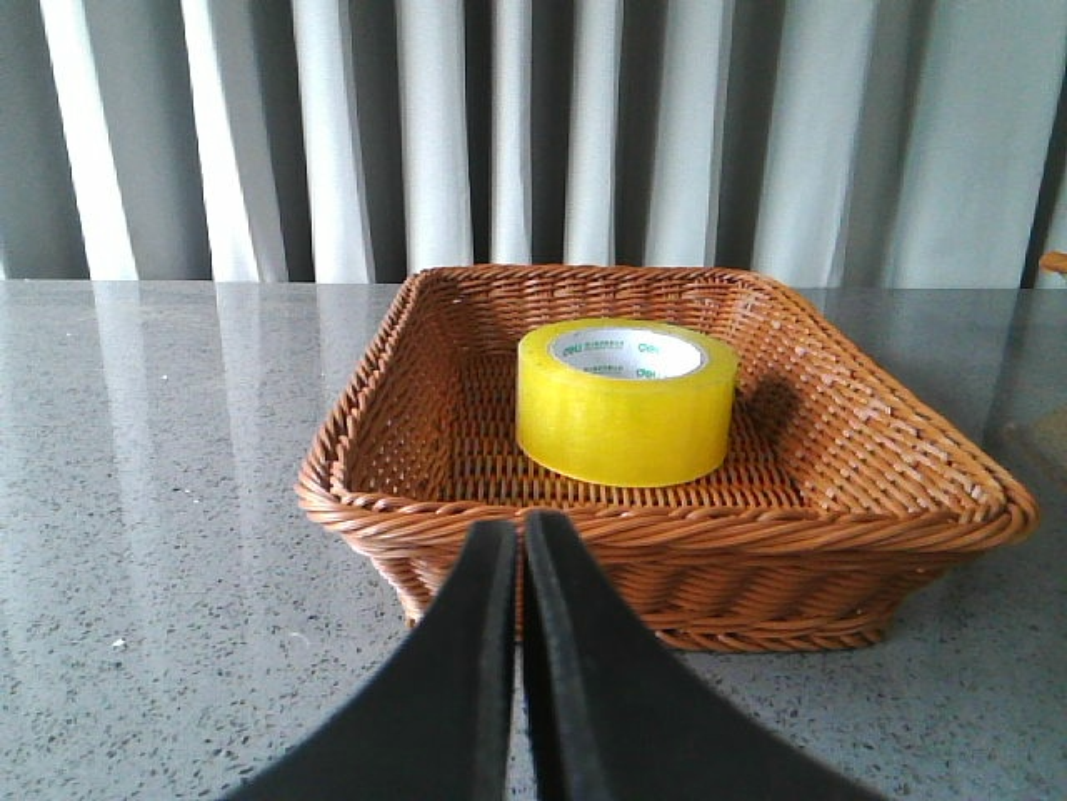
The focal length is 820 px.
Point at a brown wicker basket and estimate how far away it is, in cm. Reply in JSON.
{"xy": [667, 543], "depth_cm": 25.0}
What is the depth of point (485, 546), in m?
0.101
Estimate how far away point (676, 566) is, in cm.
26.5
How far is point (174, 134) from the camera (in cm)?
74.7
